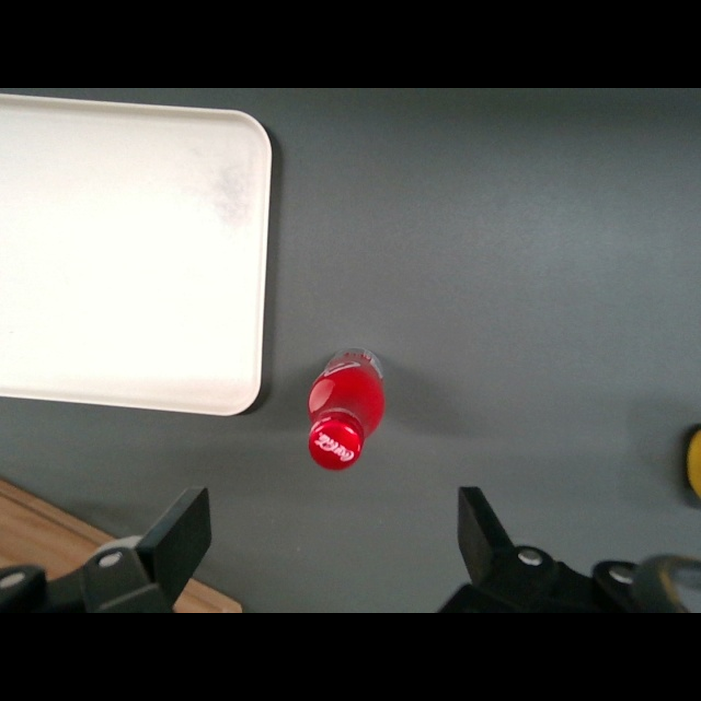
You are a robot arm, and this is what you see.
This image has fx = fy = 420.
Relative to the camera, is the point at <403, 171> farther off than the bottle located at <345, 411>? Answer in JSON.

{"value": true}

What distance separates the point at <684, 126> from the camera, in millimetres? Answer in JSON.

{"value_mm": 357}

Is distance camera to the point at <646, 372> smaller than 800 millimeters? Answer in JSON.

{"value": true}

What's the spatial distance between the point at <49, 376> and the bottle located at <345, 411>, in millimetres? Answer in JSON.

{"value_mm": 337}

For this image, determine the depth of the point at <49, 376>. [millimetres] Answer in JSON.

{"value_mm": 401}

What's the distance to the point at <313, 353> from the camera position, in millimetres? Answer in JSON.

{"value_mm": 392}

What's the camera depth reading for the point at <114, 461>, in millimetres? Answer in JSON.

{"value_mm": 412}

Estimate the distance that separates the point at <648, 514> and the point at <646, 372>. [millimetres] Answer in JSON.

{"value_mm": 140}

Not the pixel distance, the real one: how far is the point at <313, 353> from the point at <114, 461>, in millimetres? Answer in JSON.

{"value_mm": 226}

